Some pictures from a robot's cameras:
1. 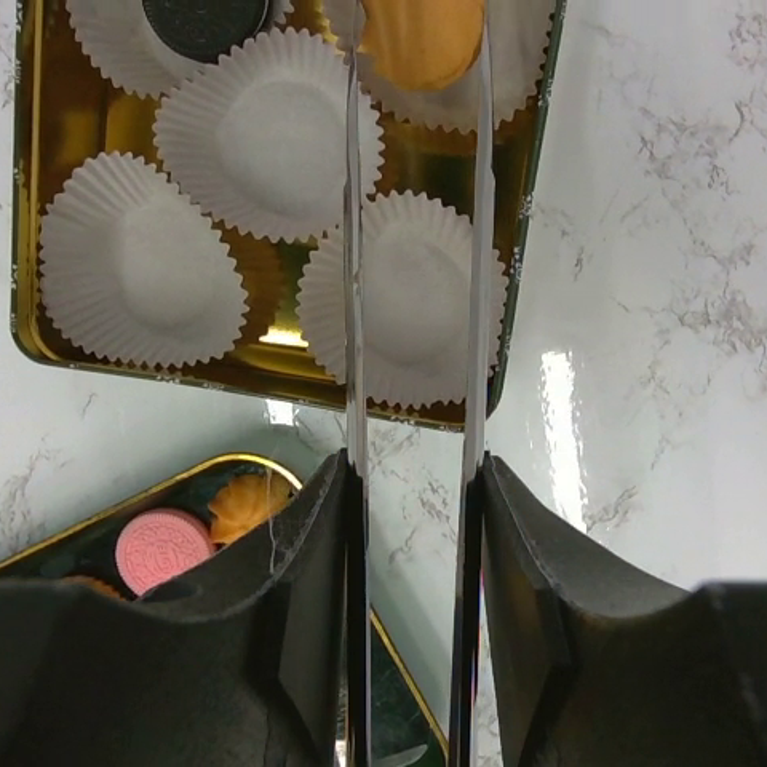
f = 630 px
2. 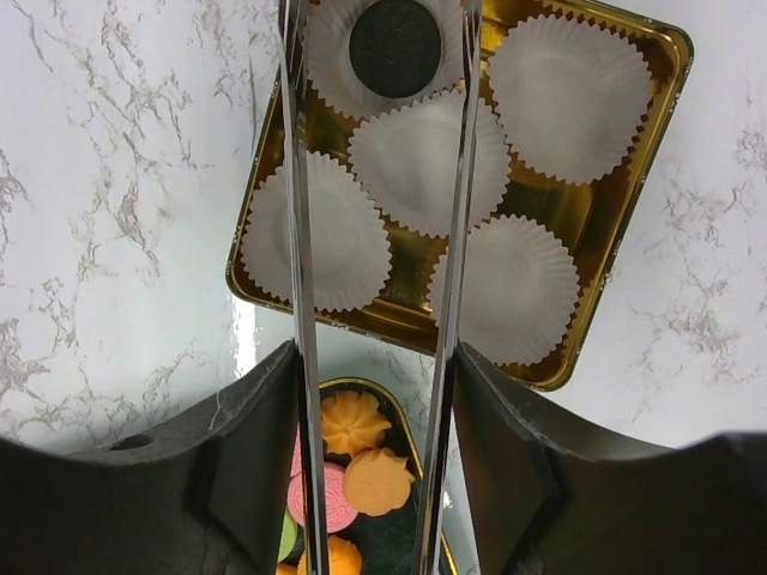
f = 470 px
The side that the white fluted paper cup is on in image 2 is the right.
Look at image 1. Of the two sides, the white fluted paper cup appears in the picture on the left.
